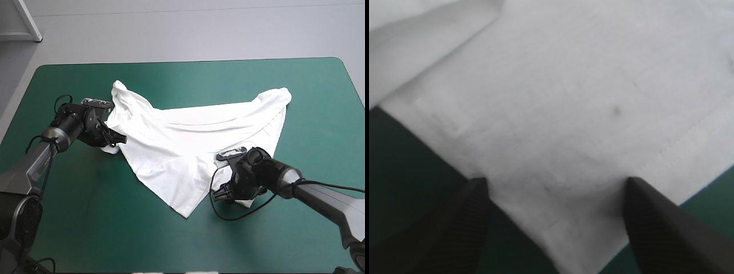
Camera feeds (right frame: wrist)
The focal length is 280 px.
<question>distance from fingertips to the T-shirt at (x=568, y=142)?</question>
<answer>1 inch</answer>
